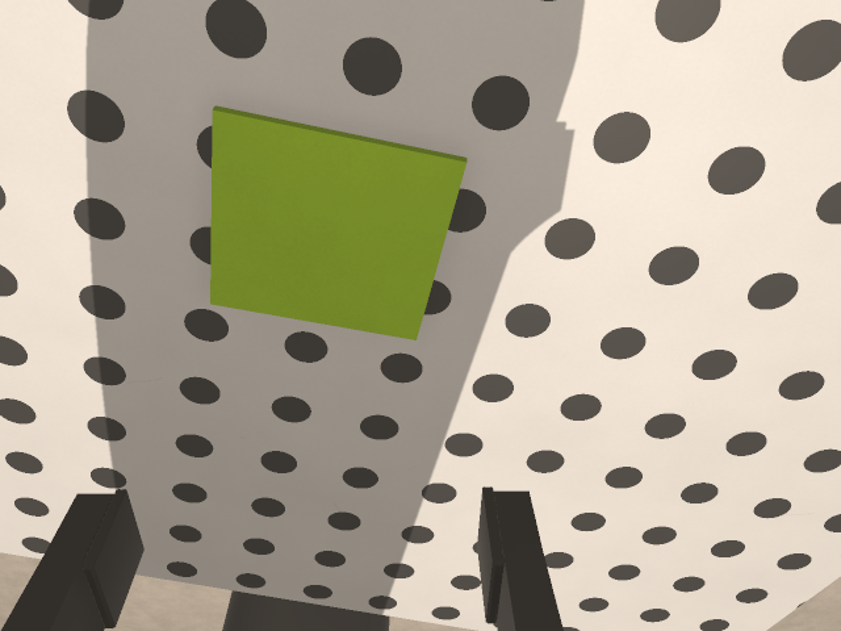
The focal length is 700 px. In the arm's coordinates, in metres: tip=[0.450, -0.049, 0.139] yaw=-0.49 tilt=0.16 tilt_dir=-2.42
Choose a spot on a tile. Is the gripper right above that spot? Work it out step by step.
Tile: at (326, 222)
Going straight down, the gripper lands at: (354, 260)
Gap right in the image: about -0.007 m
Gap up in the image: about 0.011 m
Image right, in the arm's axes = (cos(yaw), sin(yaw)) = (cos(-0.49), sin(-0.49)) = (0.882, -0.471)
Image up, in the arm's axes = (-sin(yaw), cos(yaw)) = (0.471, 0.882)
Move = gap right * image right + gap up * image up = -0.007 * (0.882, -0.471) + 0.011 * (0.471, 0.882) = (-0.001, 0.013) m
Goal = tip + move = (0.450, -0.049) + (-0.001, 0.013) = (0.449, -0.036) m
Length of the move = sqrt((-0.001)^2 + 0.013^2) = 0.013 m
Lined up (within 0.02 m)? 0.013 < 0.02, so yes
